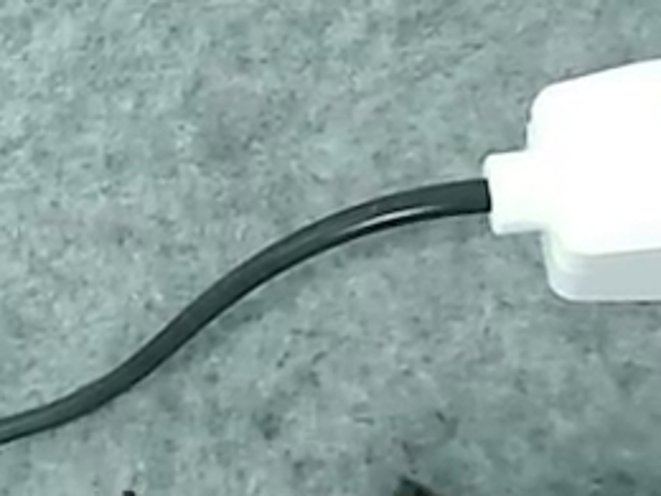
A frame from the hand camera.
Q1. What is the distance between the spot at (163, 6) and the spot at (588, 11), measured point to point, in cm?
A1. 7.9 cm

Q2. I'm wondering how far the spot at (524, 431) is from the spot at (8, 334). Measure in cm.
A2. 9.2 cm

Q3. Depth estimate for the spot at (474, 85), please. Measure in cm.
A3. 20.5 cm

Q4. How far is the spot at (163, 6) from me, looking through this camera, in cm?
A4. 22.5 cm

Q5. Distance of the spot at (560, 301) from the lens, in cm?
A5. 18.4 cm

Q6. Pick the nearer of the spot at (588, 11) and the spot at (524, 431).
A6. The spot at (524, 431)

